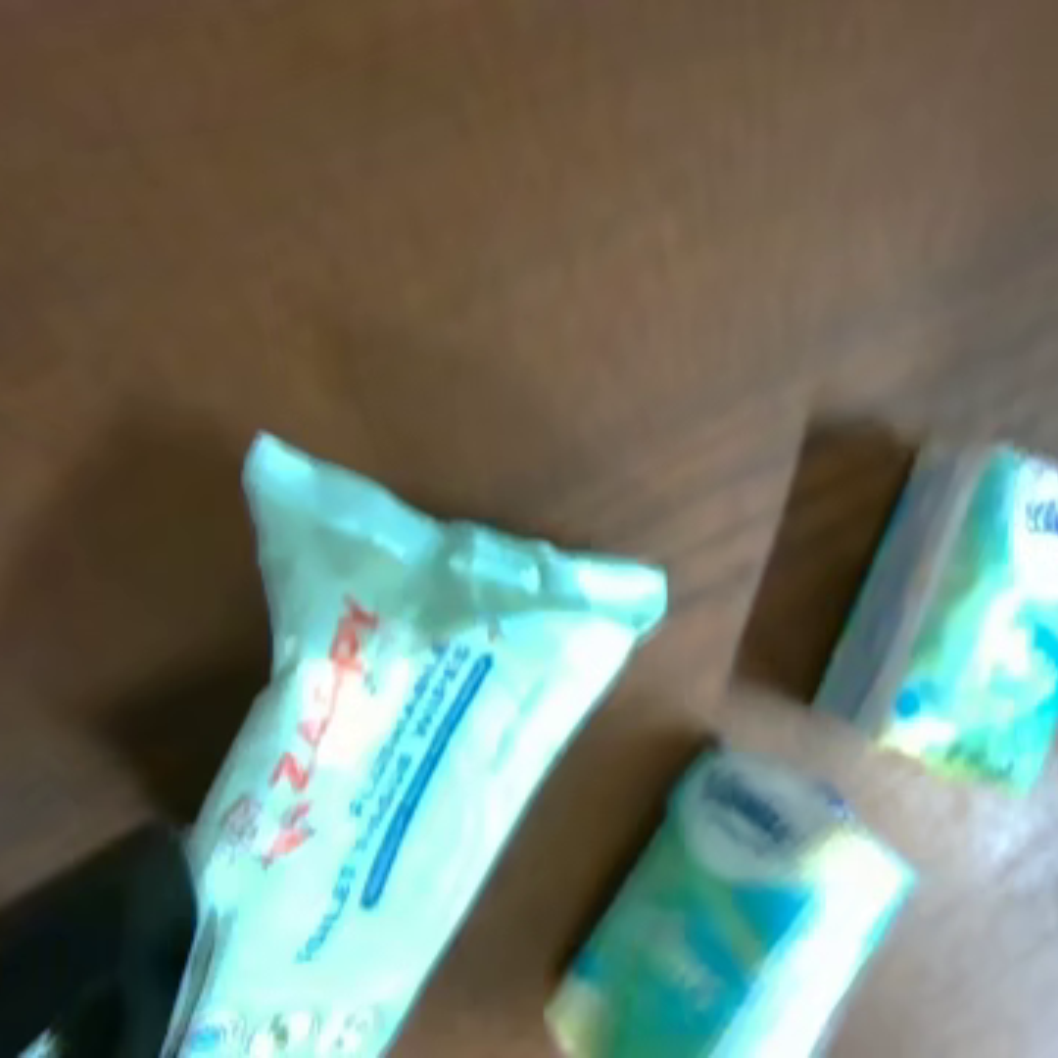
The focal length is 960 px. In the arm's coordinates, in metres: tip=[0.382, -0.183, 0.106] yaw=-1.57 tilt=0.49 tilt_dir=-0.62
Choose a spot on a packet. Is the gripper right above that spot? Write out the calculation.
Packet: pixel (456, 633)
Going straight down, the gripper lands at: (506, 694)
Error right in the image ≈ -0.008 m
Error up in the image ≈ 0.012 m
Image right, in the arm's axes = (cos(yaw), sin(yaw)) = (cos(-1.57), sin(-1.57)) = (0.001, -1.000)
Image up, in the arm's axes = (-sin(yaw), cos(yaw)) = (1.000, 0.001)
Move = error right × image right + error up × image up = -0.008 × (0.001, -1.000) + 0.012 × (1.000, 0.001) = (0.012, 0.008) m
New position = tip + move = (0.382, -0.183) + (0.012, 0.008) = (0.394, -0.175) m
Length of the move = √(0.012² + 0.008²) = 0.014 m
Lined up (within 0.02 m)? 0.014 < 0.02, so yes
